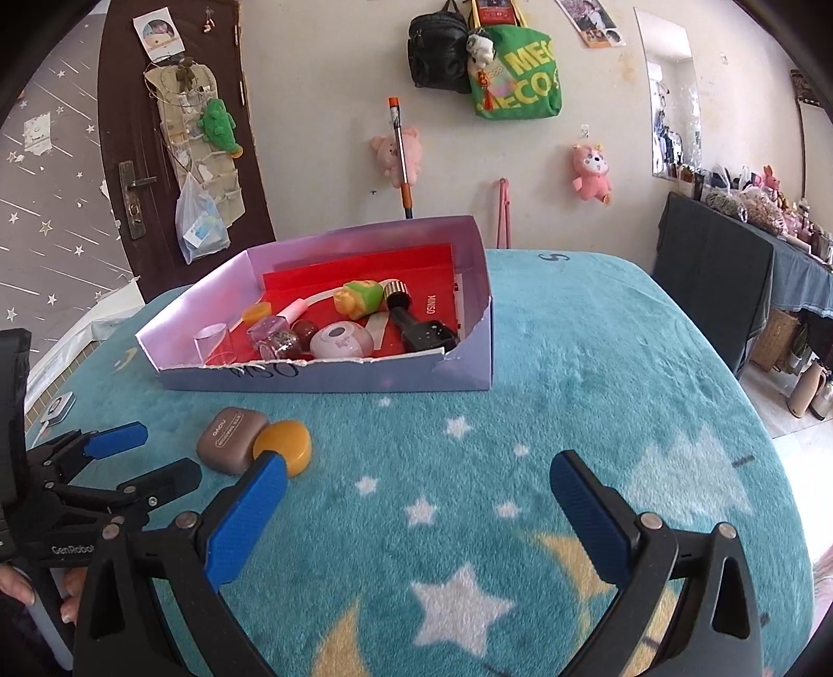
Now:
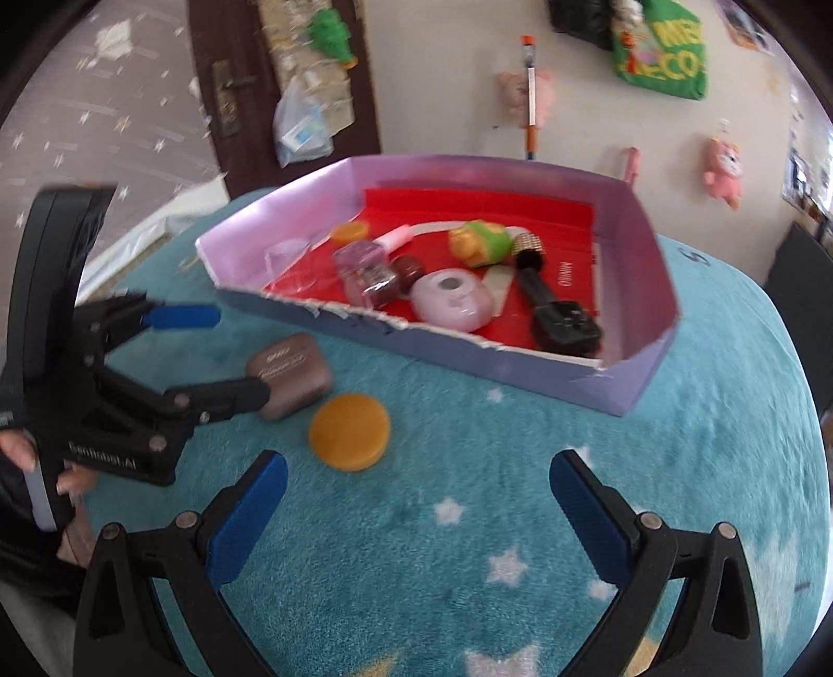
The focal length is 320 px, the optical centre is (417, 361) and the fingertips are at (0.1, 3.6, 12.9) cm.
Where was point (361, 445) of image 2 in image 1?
[291, 452]
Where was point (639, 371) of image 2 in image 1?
[477, 347]
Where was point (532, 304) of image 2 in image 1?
[400, 331]
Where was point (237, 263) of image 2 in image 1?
[173, 350]
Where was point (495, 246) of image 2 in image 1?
[369, 297]
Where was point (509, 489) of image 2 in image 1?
[407, 459]
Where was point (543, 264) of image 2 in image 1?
[411, 301]
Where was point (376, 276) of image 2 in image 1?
[282, 339]
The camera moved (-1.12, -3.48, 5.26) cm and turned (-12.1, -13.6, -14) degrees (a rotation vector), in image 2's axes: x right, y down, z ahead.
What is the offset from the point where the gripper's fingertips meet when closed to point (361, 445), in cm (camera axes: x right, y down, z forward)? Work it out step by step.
Same point in image 1: (291, 452)
Lens distortion: small
Without the rotation = (291, 452) rotated by (12.1, 13.6, 14) degrees = (366, 358)
Shift in y = 358 - 445 = -87 px
Pixels from centre = 358 - 361 = -3 px
Depth = (focal length * move down - pixels from centre * move ahead) / shift = (320 * (-3.48) - (-3) * 5.26) / (-87) = (-1113.6 - (-15.78)) / (-87) = -1097.82 / (-87) = 12.6 cm
Right of the camera ≈ -2.3 cm
Down from the camera ≈ 3.4 cm
Offset = (right, down, depth) - fingertips = (-2.3, 3.4, 12.6) - (0.1, 3.6, 12.9) = (-2.4, -0.2, -0.3) cm
Is that point where the fingertips would close? maybe
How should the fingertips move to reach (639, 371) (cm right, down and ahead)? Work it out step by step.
Same point in image 1: (477, 347)
Lens distortion: large, but it mostly cancels out here
Without the rotation = (477, 347) rotated by (12.1, 13.6, 14) degrees = (574, 301)
Shift in y = 301 - 371 = -70 px
Pixels from centre = 301 - 361 = -60 px
Depth = (focal length * move down - pixels from centre * move ahead) / shift = (320 * (-3.48) - (-60) * 5.26) / (-70) = (-1113.6 - (-315.6)) / (-70) = -798 / (-70) = 11.4 cm
Right of the camera ≈ 9.6 cm
Down from the camera ≈ 0.4 cm
Offset = (right, down, depth) - fingertips = (9.6, 0.4, 11.4) - (0.1, 3.6, 12.9) = (9.5, -3.2, -1.5) cm
Is that point where the fingertips would close? no
